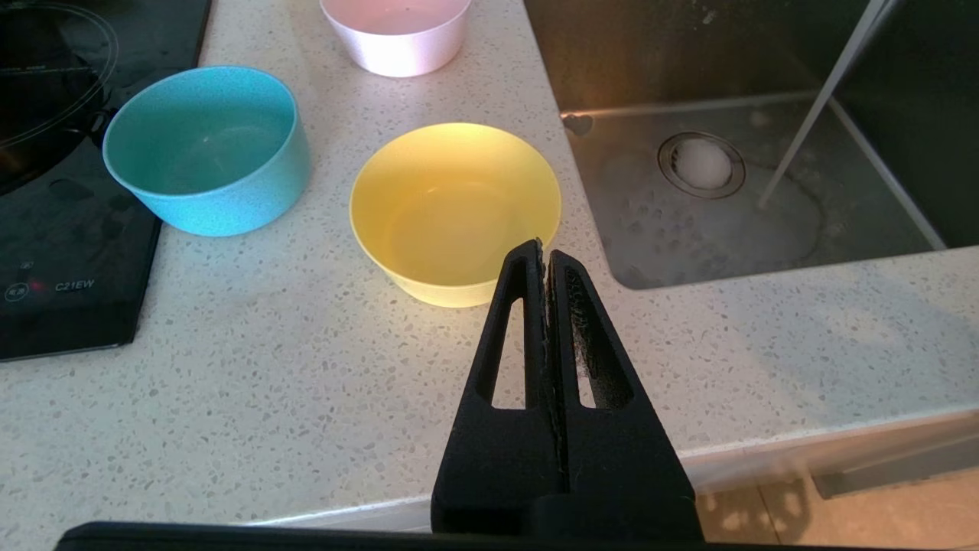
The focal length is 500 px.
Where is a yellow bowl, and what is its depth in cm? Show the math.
Location: (456, 210)
Opposite edges: (385, 272), (524, 140)
Size in pixels = √((524 − 385)² + (272 − 140)²) = 192 px
True size ≈ 12.0 cm
Depth = focal length × true size ÷ size in pixels = 500 × 12.0 ÷ 192 = 31.2 cm
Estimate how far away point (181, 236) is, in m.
0.33
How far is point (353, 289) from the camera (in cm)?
30.6
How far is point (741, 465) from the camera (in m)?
0.30
